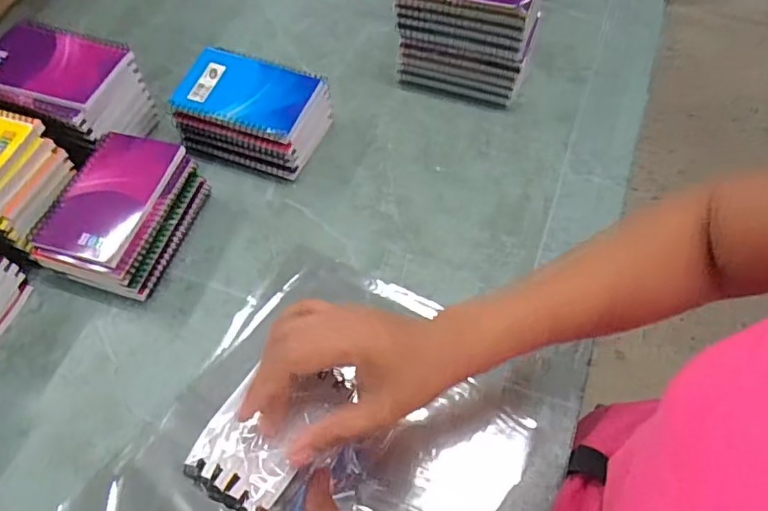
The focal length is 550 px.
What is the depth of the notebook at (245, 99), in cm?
54.4
